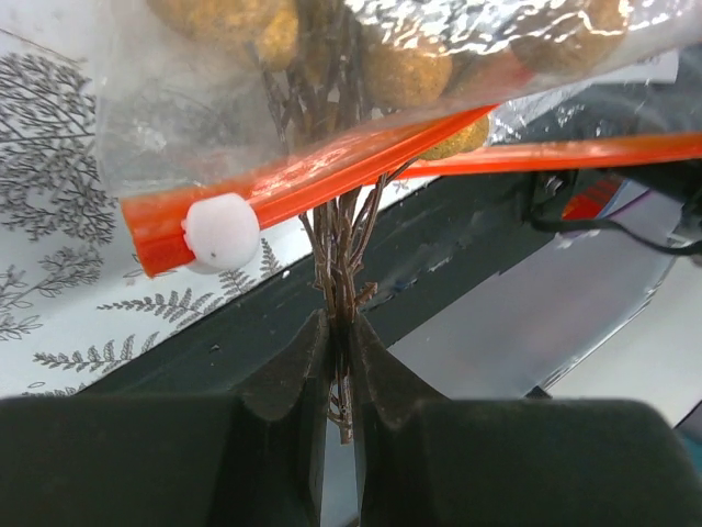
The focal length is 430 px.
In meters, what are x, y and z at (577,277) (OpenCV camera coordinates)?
(0.253, 0.010, 0.459)

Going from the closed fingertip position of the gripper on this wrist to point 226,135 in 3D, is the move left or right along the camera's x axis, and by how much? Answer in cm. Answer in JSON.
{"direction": "left", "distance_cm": 3.5}

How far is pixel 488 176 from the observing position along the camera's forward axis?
25.3 cm

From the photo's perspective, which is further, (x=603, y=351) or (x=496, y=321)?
(x=603, y=351)

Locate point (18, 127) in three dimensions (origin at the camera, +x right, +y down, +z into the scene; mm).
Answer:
(-88, -38, 115)

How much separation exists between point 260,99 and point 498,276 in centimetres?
26.7

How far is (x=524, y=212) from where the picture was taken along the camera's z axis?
305 millimetres

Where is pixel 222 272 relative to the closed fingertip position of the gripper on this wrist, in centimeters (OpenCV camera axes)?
(-5.0, -1.6, 3.5)

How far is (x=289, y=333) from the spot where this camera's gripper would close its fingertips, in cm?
9.3

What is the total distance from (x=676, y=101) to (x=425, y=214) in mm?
166

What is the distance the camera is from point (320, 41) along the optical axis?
12.1 centimetres

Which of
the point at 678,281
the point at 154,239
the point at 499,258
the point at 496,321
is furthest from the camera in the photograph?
the point at 678,281

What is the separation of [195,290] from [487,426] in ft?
0.55

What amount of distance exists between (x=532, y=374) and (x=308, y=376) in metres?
0.60

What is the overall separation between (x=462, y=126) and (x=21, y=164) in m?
0.13

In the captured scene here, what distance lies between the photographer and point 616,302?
635 millimetres

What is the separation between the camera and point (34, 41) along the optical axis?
4.20 inches

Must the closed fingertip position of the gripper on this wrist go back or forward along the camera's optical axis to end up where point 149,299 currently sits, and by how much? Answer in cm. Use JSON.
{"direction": "forward", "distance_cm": 2.2}

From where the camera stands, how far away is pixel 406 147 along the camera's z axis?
13.3 centimetres

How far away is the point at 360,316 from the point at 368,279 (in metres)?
0.11

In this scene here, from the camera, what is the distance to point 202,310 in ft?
0.63

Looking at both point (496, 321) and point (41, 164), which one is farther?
point (496, 321)

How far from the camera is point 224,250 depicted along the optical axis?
11.6cm

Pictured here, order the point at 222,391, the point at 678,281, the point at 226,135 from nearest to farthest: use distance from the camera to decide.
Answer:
the point at 226,135 < the point at 222,391 < the point at 678,281

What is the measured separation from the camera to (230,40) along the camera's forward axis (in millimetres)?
119

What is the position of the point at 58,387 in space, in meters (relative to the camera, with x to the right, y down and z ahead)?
(-0.115, 0.048, 0.172)

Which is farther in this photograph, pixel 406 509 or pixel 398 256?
pixel 398 256
